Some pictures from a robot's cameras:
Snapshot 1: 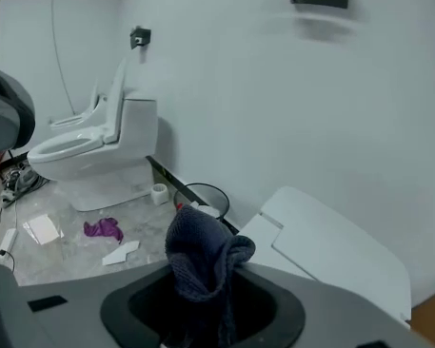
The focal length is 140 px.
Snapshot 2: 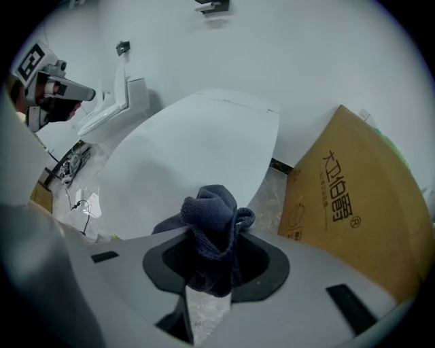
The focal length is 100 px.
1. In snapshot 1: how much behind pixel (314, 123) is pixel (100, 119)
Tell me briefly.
By about 24.2 in.
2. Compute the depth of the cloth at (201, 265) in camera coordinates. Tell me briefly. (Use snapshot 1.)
Estimated at 3.2 in.
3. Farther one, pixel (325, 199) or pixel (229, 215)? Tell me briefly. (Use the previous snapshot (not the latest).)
The farther one is pixel (229, 215).
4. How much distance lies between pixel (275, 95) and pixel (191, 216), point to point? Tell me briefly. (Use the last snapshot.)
Best guess: 28.3 in.
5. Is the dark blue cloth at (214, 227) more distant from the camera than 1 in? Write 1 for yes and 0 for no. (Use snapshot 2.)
1
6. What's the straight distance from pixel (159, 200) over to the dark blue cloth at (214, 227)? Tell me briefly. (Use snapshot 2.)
Approximately 4.0 in.
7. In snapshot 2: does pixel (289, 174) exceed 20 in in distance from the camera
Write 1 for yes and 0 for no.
1
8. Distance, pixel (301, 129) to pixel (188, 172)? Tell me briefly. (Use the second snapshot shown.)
My estimate is 29.0 in.
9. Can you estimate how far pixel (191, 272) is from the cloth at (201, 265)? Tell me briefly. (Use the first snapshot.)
I get 0.3 in.
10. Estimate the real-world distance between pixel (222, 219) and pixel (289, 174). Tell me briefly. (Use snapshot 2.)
Roughly 35.3 in.
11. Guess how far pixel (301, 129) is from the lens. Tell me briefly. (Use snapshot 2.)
Its depth is about 20.5 in.
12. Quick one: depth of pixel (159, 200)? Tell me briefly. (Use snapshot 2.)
Estimated at 5.5 in.
